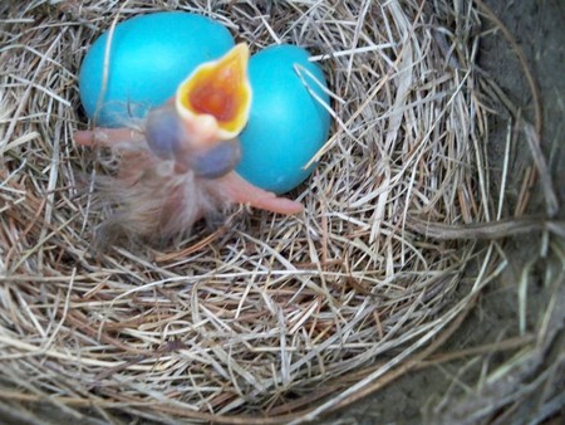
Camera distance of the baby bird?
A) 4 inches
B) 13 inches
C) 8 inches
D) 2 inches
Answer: C
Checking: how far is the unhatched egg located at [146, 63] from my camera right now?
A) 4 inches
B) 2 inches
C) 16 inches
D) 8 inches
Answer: D
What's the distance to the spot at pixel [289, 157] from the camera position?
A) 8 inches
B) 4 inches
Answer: A
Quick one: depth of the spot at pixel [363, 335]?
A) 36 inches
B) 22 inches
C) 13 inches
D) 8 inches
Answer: D
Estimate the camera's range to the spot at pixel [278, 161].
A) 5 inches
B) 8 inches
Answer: B
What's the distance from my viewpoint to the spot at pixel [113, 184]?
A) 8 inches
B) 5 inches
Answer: A
